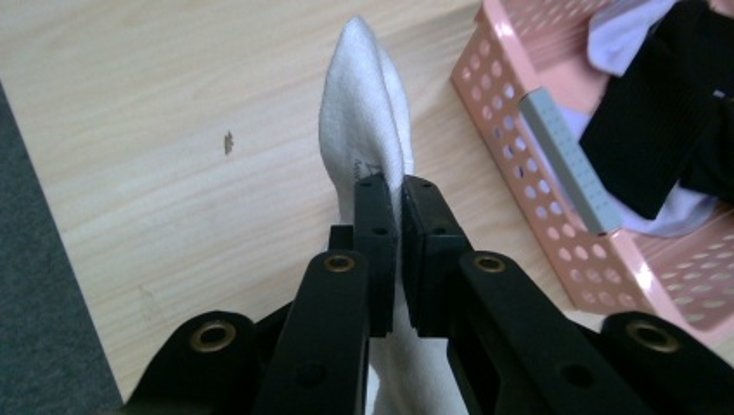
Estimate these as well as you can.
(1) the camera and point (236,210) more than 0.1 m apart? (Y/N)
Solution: Y.
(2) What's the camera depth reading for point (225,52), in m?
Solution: 0.260 m.
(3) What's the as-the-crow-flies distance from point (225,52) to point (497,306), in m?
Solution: 0.262 m.
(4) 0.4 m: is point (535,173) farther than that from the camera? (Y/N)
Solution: N.
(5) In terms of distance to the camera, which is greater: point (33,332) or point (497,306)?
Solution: Point (33,332).
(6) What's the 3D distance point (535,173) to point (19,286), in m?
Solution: 1.073 m.
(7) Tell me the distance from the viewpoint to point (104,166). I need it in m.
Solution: 0.235 m.
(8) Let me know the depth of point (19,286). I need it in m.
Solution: 0.825 m.
